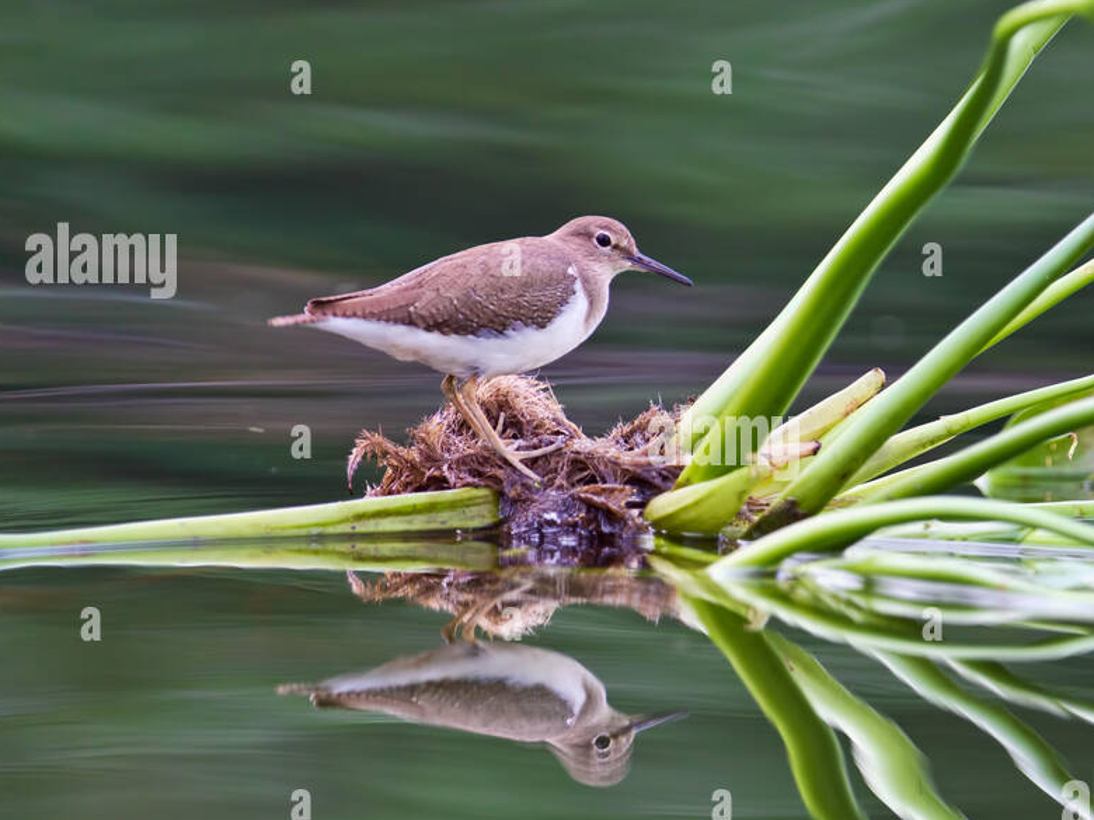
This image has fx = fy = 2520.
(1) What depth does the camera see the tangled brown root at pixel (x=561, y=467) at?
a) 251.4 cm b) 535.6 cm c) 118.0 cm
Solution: c
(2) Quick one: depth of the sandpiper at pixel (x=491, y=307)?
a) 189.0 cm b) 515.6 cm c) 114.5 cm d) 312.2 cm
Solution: c
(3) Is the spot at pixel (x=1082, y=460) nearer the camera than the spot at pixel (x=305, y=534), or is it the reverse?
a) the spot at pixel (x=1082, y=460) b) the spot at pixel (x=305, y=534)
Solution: b
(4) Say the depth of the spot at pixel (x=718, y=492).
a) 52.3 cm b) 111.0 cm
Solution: b
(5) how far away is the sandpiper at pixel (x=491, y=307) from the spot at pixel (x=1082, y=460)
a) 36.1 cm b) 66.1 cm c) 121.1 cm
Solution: a
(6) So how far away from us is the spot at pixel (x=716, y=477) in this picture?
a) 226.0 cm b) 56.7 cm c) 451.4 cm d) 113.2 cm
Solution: d
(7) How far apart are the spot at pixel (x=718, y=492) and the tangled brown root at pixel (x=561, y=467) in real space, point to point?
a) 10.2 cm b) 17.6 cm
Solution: a
